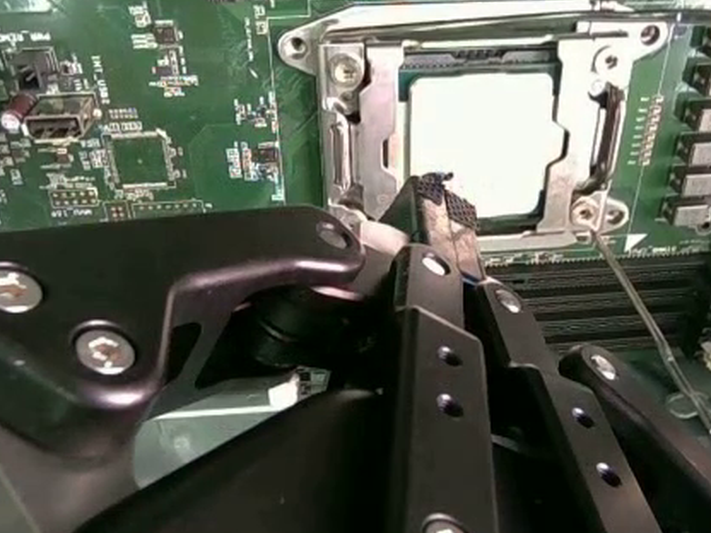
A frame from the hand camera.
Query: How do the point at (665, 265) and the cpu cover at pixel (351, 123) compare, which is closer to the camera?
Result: The cpu cover at pixel (351, 123)
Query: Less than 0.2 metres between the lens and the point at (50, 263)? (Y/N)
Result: Y
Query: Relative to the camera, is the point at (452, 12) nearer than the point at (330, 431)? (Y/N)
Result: N
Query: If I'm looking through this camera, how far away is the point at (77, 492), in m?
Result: 0.069 metres
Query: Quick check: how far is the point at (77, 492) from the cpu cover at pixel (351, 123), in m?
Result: 0.129 metres
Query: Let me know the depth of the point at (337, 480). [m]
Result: 0.076 metres
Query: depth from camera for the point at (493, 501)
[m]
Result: 0.073 metres
